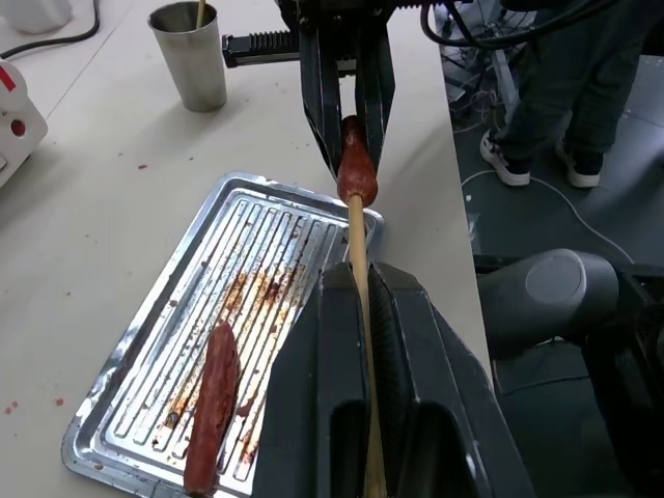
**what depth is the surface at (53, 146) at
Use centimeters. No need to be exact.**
41 cm

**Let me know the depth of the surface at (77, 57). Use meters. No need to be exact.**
0.51 m

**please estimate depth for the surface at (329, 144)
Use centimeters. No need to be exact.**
16 cm

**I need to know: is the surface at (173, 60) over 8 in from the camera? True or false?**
True

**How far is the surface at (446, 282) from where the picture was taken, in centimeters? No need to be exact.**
29 cm

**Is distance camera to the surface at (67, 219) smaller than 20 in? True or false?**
True

